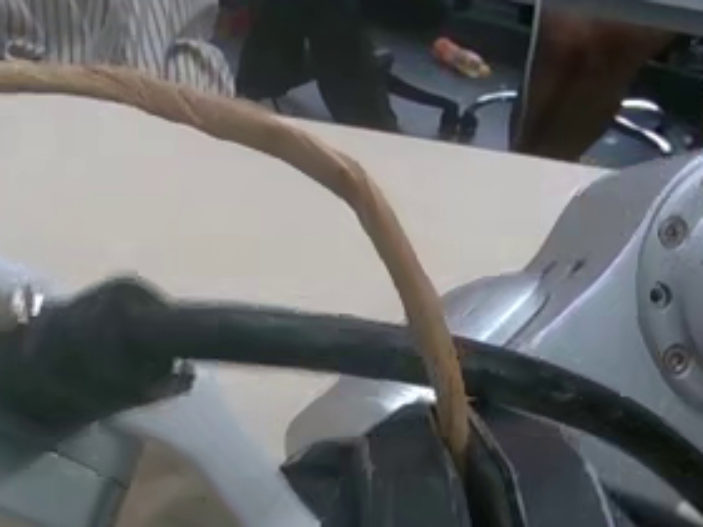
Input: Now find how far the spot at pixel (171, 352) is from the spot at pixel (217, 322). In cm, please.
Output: 0.6 centimetres
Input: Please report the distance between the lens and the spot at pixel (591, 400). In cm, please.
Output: 10.8 centimetres
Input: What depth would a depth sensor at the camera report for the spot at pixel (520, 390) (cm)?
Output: 9.9 centimetres
